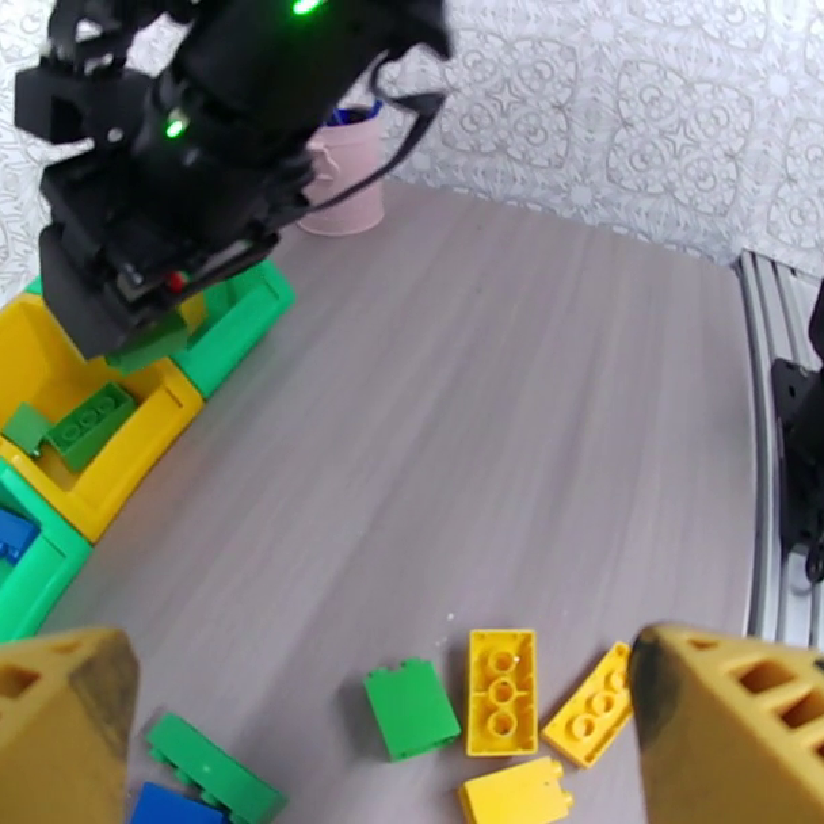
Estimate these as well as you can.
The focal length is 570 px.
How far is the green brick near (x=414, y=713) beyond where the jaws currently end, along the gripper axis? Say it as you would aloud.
seven centimetres
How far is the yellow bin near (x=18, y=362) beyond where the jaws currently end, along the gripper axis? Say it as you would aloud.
twenty-nine centimetres
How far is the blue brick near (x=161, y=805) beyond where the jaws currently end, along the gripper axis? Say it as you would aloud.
two centimetres
